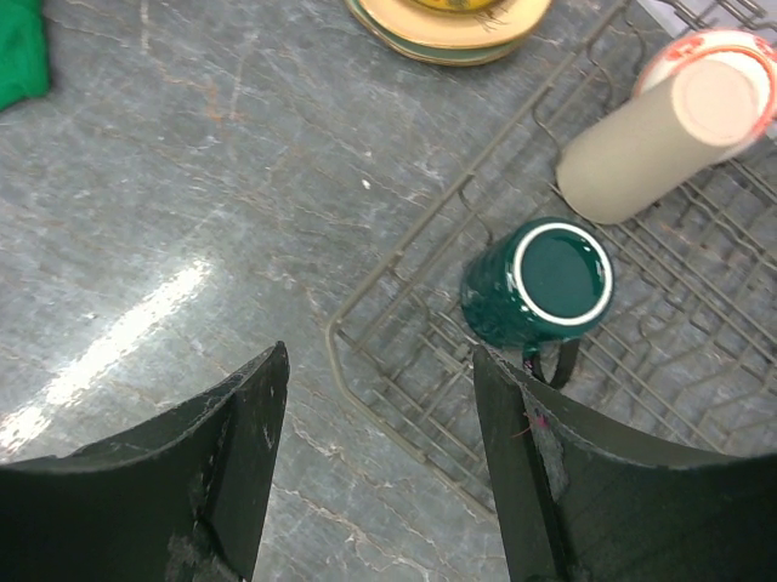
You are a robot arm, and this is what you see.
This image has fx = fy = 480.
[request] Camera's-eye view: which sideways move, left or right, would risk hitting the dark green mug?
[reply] right
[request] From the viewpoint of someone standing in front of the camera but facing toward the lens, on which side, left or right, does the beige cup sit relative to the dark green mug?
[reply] left
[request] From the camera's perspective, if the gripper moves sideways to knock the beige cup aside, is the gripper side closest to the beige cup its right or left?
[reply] right
